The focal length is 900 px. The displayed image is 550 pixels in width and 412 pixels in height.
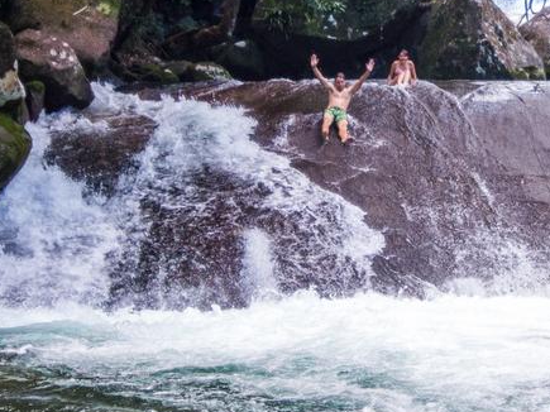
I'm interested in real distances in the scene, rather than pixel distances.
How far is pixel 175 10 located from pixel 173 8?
53mm

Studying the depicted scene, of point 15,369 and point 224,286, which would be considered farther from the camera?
point 224,286

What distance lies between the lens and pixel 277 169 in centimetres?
1047

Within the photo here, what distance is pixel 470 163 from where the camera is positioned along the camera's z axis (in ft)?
35.0

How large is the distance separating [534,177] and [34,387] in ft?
21.5

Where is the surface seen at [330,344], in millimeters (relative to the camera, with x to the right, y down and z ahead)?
(443, 1058, 7089)

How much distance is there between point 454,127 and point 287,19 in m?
5.33

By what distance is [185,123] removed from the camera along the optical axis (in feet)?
38.2

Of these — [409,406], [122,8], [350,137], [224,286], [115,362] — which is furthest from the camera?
[122,8]

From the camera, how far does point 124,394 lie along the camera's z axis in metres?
5.74

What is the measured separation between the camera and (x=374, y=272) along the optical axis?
914cm

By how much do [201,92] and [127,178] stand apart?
2.53 m

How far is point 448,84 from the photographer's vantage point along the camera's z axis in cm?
1261

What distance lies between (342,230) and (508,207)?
1992mm

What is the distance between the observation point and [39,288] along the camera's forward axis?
8928mm

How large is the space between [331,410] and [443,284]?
3941mm

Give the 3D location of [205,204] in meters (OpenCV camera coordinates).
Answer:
(-0.74, -0.04, 9.98)

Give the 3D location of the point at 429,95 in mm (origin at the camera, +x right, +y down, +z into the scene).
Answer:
(2040, -1459, 11662)

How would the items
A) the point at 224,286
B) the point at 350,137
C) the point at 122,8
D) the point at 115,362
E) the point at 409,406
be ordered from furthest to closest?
the point at 122,8
the point at 350,137
the point at 224,286
the point at 115,362
the point at 409,406

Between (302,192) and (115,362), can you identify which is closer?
(115,362)

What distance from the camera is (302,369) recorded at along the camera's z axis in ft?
20.9

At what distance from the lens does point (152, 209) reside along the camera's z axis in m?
10.0
